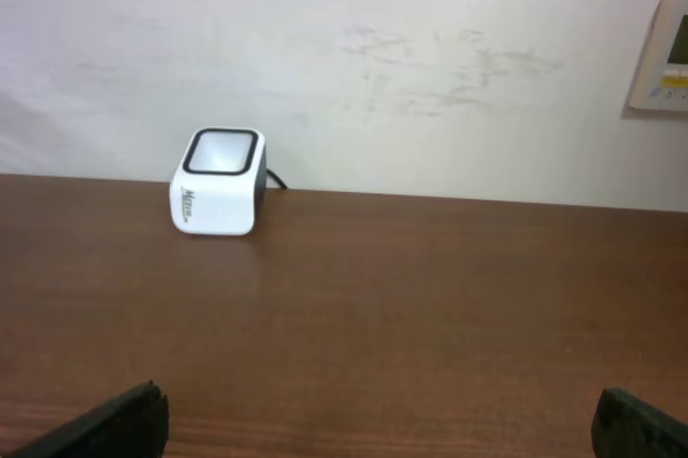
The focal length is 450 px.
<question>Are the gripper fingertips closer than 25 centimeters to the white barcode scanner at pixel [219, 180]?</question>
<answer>no</answer>
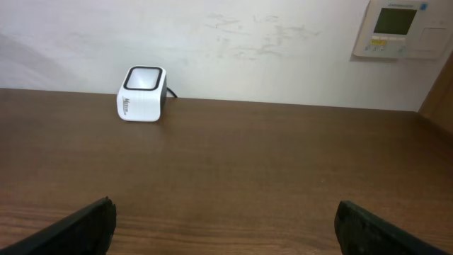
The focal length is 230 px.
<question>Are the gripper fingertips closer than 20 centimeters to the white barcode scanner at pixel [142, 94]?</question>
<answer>no</answer>
